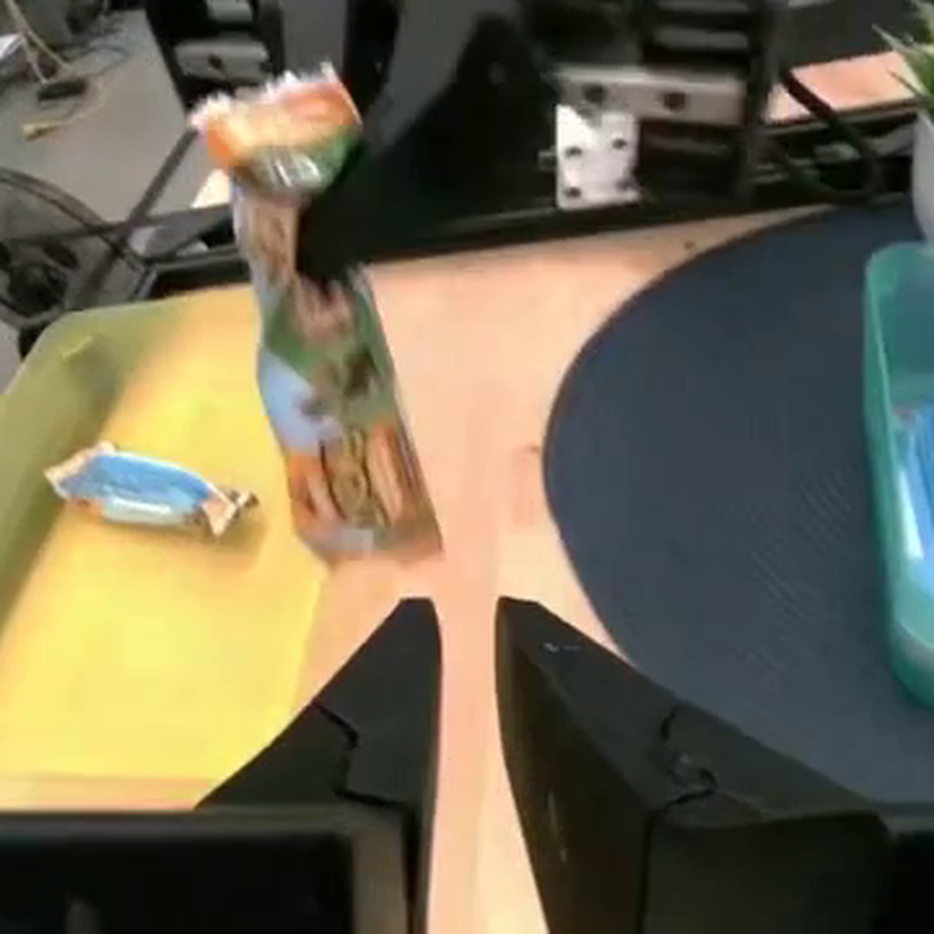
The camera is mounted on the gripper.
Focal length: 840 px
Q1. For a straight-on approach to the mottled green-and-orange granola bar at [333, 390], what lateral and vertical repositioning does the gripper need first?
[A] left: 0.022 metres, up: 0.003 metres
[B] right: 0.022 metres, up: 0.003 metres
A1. A

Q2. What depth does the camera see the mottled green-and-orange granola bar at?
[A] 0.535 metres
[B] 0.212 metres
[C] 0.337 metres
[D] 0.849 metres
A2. B

